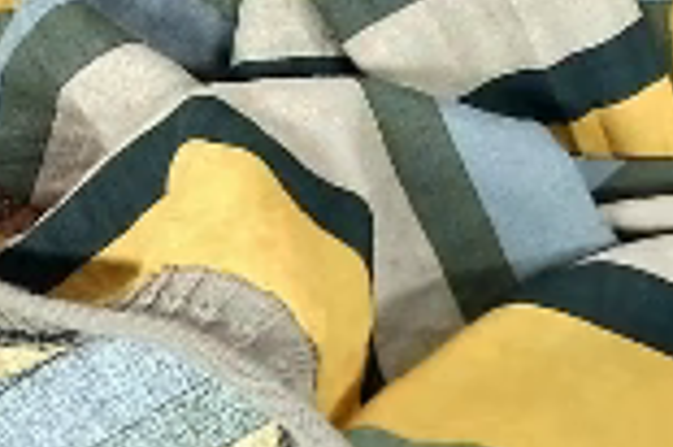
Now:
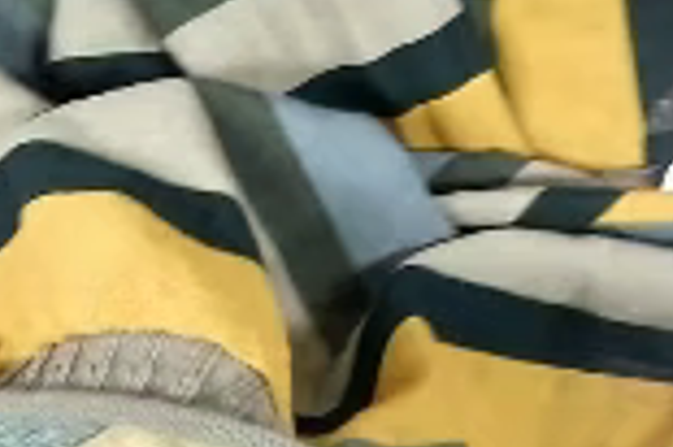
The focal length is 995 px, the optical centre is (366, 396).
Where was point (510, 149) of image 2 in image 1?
out of view
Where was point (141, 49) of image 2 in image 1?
[319, 54]
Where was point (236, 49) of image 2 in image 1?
[414, 55]
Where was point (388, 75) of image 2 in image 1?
[563, 81]
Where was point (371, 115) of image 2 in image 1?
[540, 122]
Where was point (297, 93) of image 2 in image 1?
[470, 98]
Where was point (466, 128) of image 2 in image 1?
[638, 135]
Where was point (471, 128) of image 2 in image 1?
[643, 135]
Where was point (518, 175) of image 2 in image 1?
out of view
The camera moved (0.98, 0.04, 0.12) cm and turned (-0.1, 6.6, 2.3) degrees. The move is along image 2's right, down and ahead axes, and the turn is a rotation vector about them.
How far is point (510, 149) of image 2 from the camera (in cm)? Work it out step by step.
In image 1: out of view, so can't triangulate
Estimated depth ≈ 23.0 cm
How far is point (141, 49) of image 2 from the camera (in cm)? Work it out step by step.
In image 1: (319, 54)
Lens distortion: small
Without the rotation = (319, 54) rotated by (0.1, -6.6, -2.3) degrees = (189, 52)
Parallax in x = 189 - 141 = 48 px
Pixels from centre = 189 - 366 = -177 px
Depth = (focal length × move right - pixels from centre × move ahead) / parallax = (995 × 0.98 - (-177) × 0.12) / 48 = (975.1 - (-21.24)) / 48 = 996.34 / 48 = 20.8 cm
